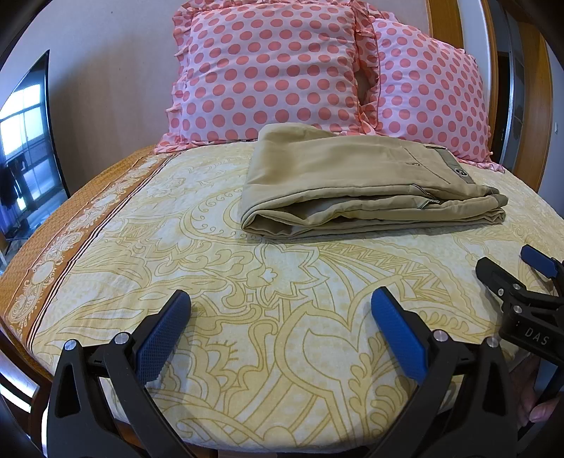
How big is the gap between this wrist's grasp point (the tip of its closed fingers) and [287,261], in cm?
1.9

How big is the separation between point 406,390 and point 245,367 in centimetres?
7.8

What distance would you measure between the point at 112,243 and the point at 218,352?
15.2 cm

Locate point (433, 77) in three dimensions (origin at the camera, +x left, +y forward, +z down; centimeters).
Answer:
(-36.6, 32.8, -36.7)

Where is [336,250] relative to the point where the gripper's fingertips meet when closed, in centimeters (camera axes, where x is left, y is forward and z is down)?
(-3.9, 2.0, -2.0)

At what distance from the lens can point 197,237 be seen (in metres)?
0.166

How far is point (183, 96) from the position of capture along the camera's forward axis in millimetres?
402

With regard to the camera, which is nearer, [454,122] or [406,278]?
[406,278]

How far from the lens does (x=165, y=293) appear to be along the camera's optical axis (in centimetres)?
12.0

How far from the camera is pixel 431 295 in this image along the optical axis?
11.0 cm

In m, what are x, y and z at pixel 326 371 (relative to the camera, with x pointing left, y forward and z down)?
(-0.021, 0.083, 0.064)

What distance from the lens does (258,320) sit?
0.108 m

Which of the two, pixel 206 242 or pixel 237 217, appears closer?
pixel 206 242

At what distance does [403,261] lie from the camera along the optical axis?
0.138m

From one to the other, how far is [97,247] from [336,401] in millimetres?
226

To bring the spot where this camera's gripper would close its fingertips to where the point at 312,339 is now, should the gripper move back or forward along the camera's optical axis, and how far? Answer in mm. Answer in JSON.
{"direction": "back", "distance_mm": 33}

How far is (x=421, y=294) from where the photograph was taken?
11.3cm

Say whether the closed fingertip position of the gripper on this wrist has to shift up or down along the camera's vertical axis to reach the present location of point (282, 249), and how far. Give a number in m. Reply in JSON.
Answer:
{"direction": "up", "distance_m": 0.021}

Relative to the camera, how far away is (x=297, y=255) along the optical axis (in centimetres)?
14.8

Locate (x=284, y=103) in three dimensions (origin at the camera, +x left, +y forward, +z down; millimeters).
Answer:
(-5, 394, -259)

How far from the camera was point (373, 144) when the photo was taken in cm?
28.5

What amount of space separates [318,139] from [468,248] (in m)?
0.238

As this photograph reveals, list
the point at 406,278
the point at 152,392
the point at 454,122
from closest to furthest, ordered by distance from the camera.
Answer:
the point at 152,392, the point at 406,278, the point at 454,122

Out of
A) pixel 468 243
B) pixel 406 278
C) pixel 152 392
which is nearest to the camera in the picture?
pixel 152 392

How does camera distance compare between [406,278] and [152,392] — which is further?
[406,278]

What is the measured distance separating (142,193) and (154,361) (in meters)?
0.252

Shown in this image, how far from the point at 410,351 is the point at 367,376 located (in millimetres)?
27
